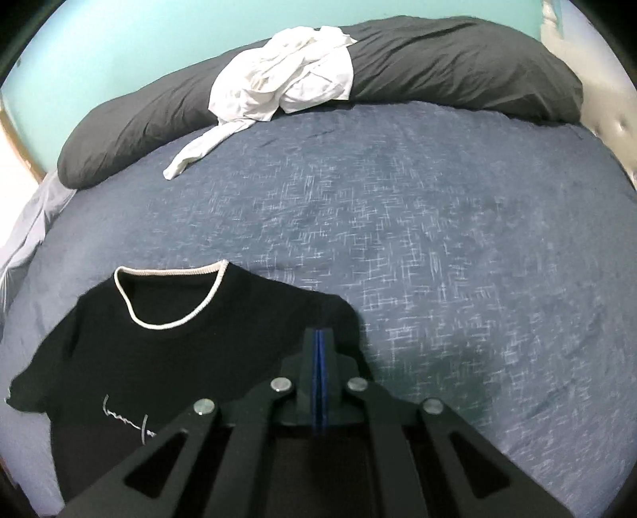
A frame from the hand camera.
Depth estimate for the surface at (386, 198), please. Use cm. 26.1
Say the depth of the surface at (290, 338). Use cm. 17.9
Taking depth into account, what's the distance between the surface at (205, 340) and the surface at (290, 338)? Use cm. 7.9
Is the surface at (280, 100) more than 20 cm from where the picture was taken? yes
